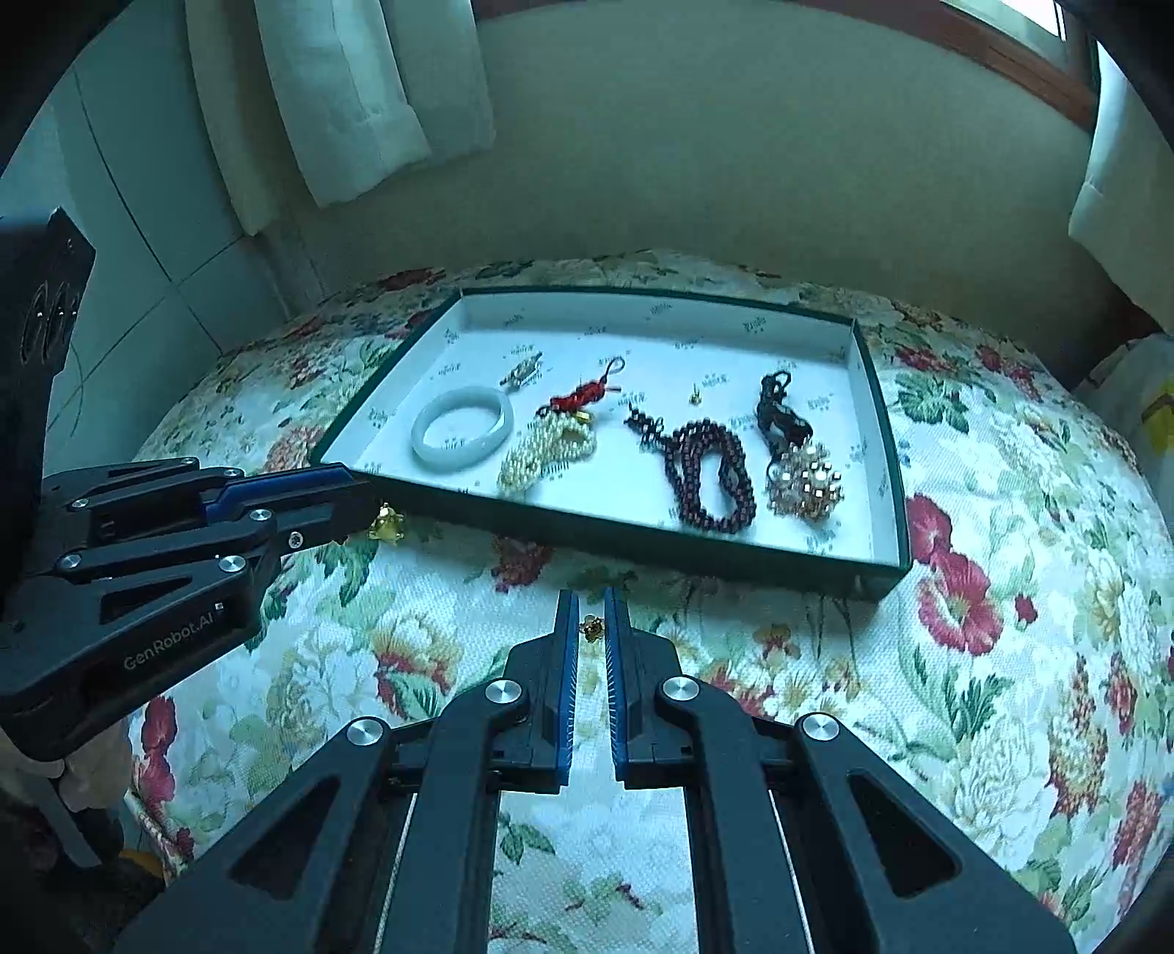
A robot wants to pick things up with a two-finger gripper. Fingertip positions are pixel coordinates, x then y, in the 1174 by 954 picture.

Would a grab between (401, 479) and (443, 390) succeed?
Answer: No

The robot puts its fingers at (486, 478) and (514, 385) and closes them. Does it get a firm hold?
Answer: No

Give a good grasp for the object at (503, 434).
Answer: [[401, 456], [525, 402]]

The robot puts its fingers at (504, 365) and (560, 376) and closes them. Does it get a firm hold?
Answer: Yes

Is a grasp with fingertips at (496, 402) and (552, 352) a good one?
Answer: No

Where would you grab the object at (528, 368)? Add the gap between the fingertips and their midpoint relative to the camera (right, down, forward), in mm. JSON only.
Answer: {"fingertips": [[502, 371], [551, 381]], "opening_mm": 43, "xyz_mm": [-47, -82, 312]}

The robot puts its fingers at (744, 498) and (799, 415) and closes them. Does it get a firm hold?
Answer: Yes

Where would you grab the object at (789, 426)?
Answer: [[723, 424], [843, 447]]

